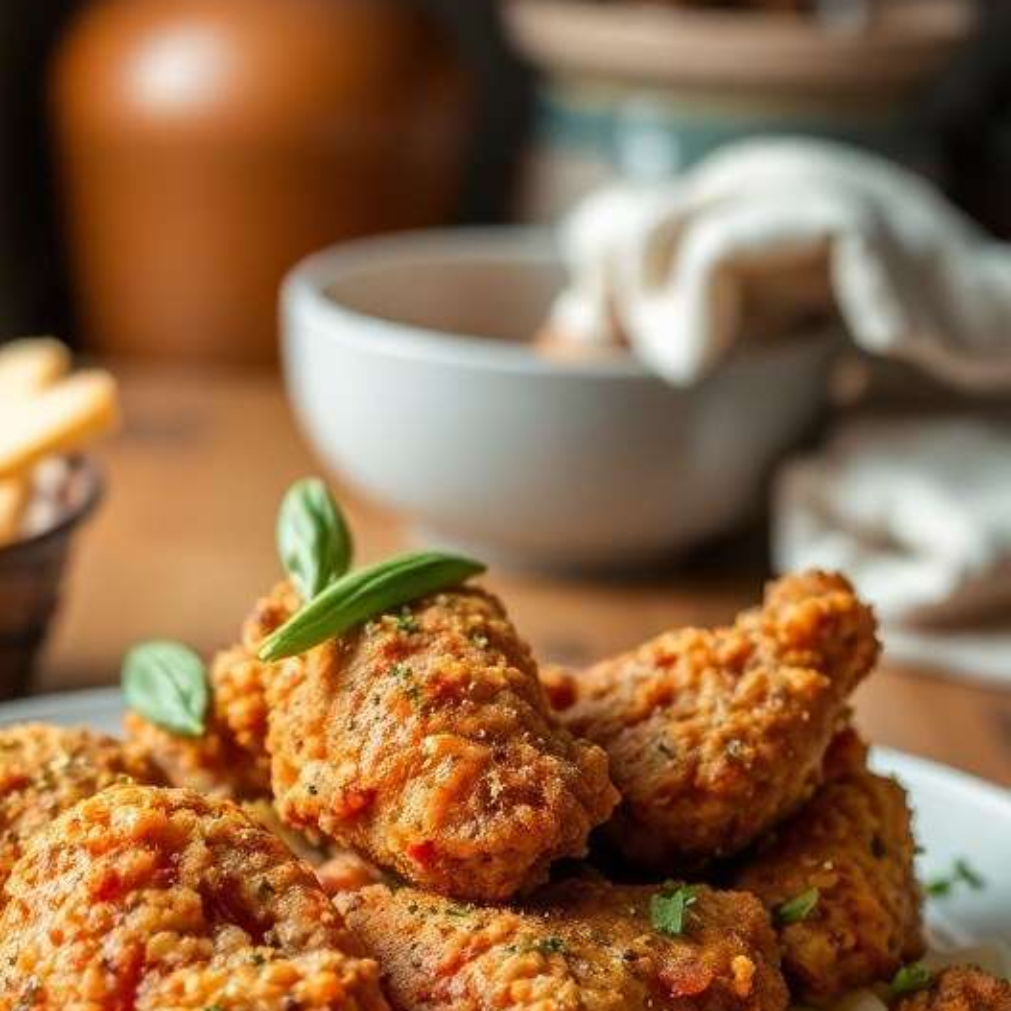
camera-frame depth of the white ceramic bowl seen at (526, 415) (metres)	1.056
